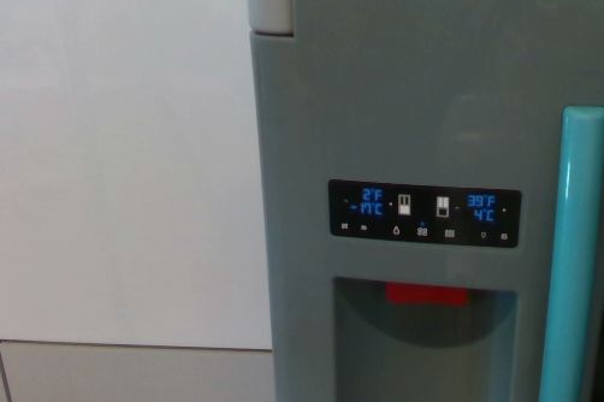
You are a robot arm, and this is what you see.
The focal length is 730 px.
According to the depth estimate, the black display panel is 34.2 cm from the camera.
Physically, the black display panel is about 8.9 cm in length.
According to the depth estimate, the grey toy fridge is 31.4 cm from the camera.
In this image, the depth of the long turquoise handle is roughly 33.7 cm.
